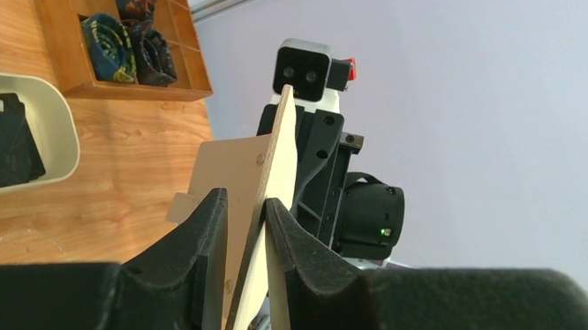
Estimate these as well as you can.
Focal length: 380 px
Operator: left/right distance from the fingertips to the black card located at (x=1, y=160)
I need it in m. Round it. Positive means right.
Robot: -0.22
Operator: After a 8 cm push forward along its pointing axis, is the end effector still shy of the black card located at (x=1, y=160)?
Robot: yes
